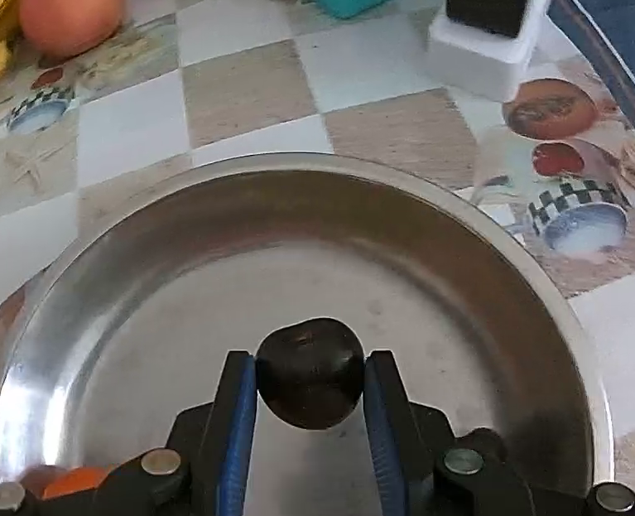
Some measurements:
Please determine how far apart pixel (508, 446) and the dish at pixel (306, 181) are. Roughly is fine.
=> 125 millimeters.
Please tell me the depth of the dish at pixel (306, 181) as seen from the camera. Roughly is fine.
=> 194 millimeters.
At what distance from the camera does pixel (483, 509) appear? Roughly is fine.
=> 68 millimeters.
If I'm looking through this camera, how far away is pixel (310, 399)? Roughly is fine.
=> 119 millimeters.
